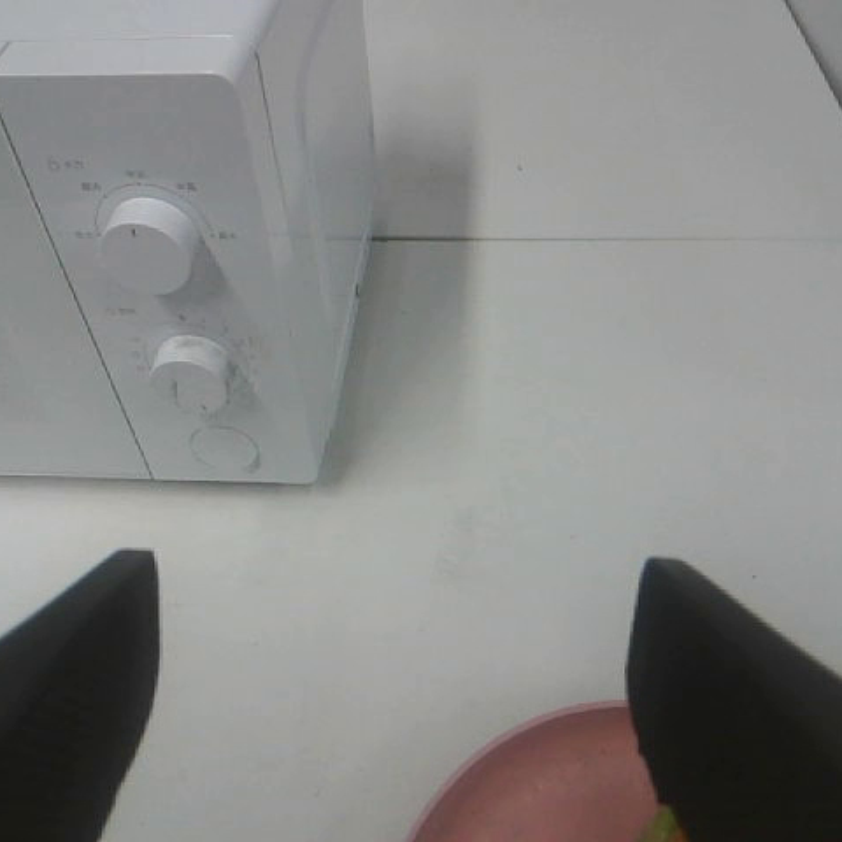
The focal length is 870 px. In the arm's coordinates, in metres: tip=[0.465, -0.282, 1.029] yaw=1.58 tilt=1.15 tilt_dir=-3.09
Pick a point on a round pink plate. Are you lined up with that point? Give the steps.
Round pink plate: pixel (563, 779)
Spot straight below the gripper: below the picture
Gap right in the picture ≈ 0.049 m
Gap up in the picture ≈ 0.078 m
Picture right, in the arm's axes = (cos(yaw), sin(yaw)) = (cos(1.58), sin(1.58)) = (-0.009, 1.000)
Picture up, in the arm's axes = (-sin(yaw), cos(yaw)) = (-1.000, -0.009)
Move = gap right × picture right + gap up × picture up = 0.049 × (-0.009, 1.000) + 0.078 × (-1.000, -0.009) = (-0.078, 0.048) m
Target = tip + move = (0.465, -0.282) + (-0.078, 0.048) = (0.387, -0.234) m
Length of the move = √((-0.078)² + 0.048²) = 0.092 m
Lined up (within 0.02 m)? 0.092 ≥ 0.02, so no
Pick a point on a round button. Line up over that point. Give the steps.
Round button: pixel (149, 241)
Spot straight below the gripper: below the picture
Gap right in the picture ≈ -0.099 m
Gap up in the picture ≈ 0.215 m
Picture right, in the arm's axes = (cos(yaw), sin(yaw)) = (cos(1.58), sin(1.58)) = (-0.009, 1.000)
Picture up, in the arm's axes = (-sin(yaw), cos(yaw)) = (-1.000, -0.009)
Move = gap right × picture right + gap up × picture up = -0.099 × (-0.009, 1.000) + 0.215 × (-1.000, -0.009) = (-0.214, -0.101) m
Target = tip + move = (0.465, -0.282) + (-0.214, -0.101) = (0.251, -0.383) m
Length of the move = √((-0.214)² + (-0.101)²) = 0.237 m
Lined up to begin with (within 0.02 m)? 0.237 ≥ 0.02, so no
